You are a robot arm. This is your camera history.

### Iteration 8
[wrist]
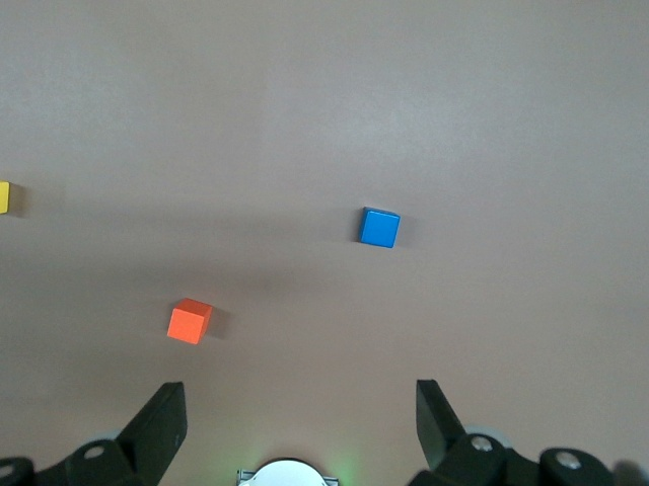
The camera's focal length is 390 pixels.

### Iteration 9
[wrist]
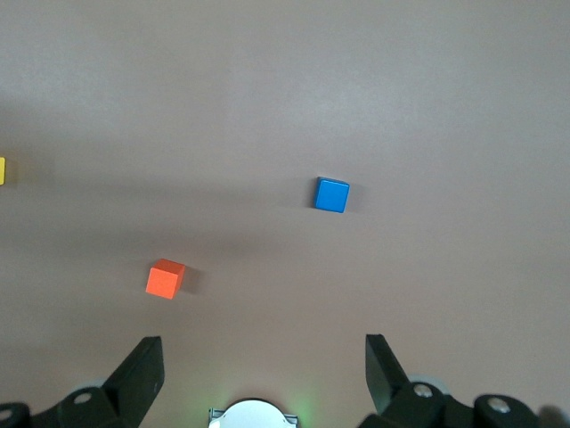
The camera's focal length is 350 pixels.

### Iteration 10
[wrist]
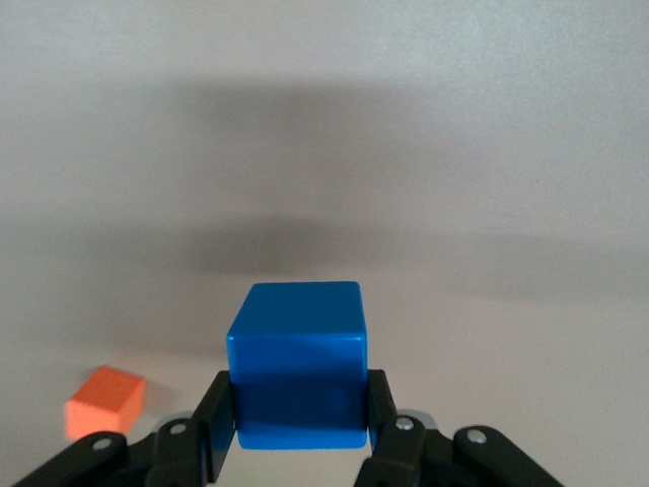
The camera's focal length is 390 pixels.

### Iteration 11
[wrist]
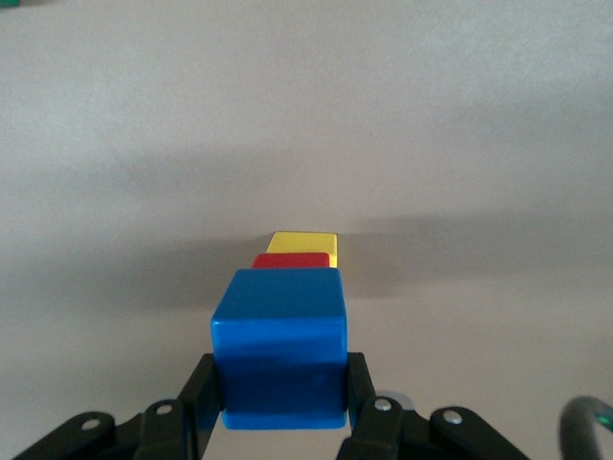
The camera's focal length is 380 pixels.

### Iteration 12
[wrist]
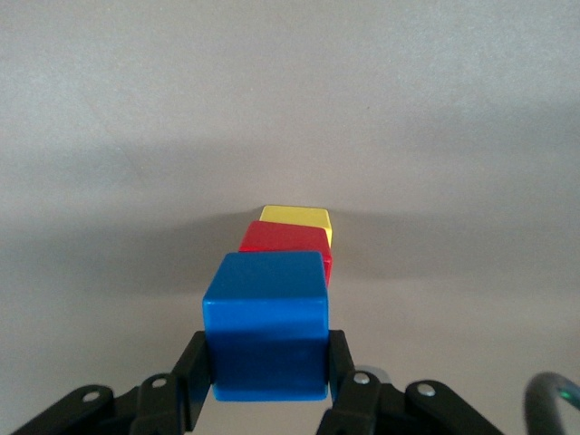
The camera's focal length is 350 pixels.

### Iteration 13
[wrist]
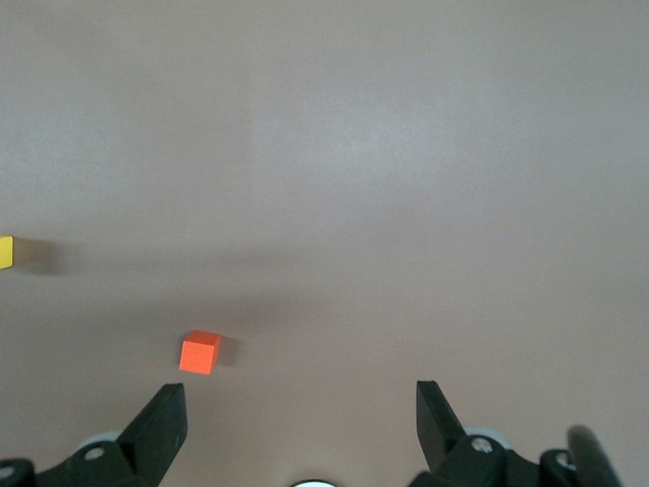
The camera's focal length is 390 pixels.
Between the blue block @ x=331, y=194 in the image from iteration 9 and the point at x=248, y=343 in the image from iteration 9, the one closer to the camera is the blue block @ x=331, y=194 in the image from iteration 9.
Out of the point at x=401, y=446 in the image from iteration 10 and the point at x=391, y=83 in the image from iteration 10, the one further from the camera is the point at x=391, y=83 in the image from iteration 10.
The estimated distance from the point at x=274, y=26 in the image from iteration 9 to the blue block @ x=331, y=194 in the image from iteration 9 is 0.294m.
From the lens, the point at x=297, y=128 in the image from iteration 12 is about 0.256m away.
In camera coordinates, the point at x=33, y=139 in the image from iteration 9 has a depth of 0.603m.
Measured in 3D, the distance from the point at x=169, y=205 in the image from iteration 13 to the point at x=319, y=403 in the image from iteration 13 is 0.426m.
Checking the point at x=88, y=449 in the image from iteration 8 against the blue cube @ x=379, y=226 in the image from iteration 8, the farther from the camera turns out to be the blue cube @ x=379, y=226 in the image from iteration 8.
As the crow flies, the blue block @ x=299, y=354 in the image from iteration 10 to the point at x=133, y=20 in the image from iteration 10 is 0.264m.
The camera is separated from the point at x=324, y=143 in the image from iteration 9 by 0.608m.
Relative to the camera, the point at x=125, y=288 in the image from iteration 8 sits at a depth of 0.649m.
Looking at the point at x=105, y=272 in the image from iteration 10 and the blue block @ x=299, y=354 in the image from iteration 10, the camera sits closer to the blue block @ x=299, y=354 in the image from iteration 10.
